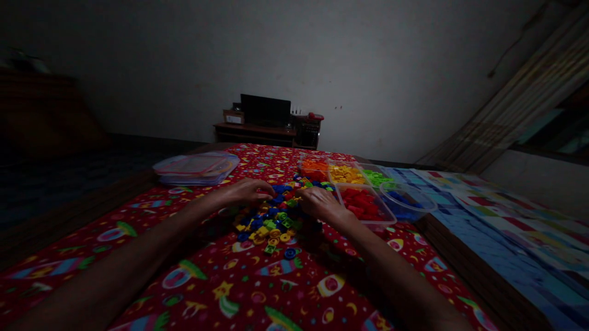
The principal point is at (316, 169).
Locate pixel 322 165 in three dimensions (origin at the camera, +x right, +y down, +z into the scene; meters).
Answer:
(0.022, -0.021, 0.535)

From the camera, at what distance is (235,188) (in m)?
0.266

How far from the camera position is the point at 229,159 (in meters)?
0.527

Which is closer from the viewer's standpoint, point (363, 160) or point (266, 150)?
point (266, 150)

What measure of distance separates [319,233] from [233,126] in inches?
59.89

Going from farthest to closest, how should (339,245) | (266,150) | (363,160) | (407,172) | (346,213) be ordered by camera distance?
1. (407,172)
2. (363,160)
3. (266,150)
4. (339,245)
5. (346,213)

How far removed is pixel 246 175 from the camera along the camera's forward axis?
0.503 m

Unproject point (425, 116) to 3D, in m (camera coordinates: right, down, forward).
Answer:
(1.441, -0.945, 1.916)

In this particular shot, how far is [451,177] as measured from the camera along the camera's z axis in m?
1.520

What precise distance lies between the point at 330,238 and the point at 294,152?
0.613 meters

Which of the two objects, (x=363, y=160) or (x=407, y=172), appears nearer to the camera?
(x=363, y=160)

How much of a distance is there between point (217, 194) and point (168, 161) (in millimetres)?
380

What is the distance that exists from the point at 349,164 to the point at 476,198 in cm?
128.1

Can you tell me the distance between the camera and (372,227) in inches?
14.20

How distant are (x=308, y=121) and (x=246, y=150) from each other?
42.00 inches

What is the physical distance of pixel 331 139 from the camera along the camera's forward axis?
199.5 cm

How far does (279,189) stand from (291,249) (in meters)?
0.189

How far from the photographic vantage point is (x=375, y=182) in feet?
1.707

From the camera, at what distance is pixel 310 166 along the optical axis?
1.775ft

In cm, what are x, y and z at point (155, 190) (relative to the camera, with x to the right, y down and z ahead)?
(-42.8, 7.3, 38.5)

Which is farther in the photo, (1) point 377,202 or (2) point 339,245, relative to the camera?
(1) point 377,202

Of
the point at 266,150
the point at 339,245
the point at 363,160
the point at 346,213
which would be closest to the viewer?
the point at 346,213

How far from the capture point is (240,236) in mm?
288
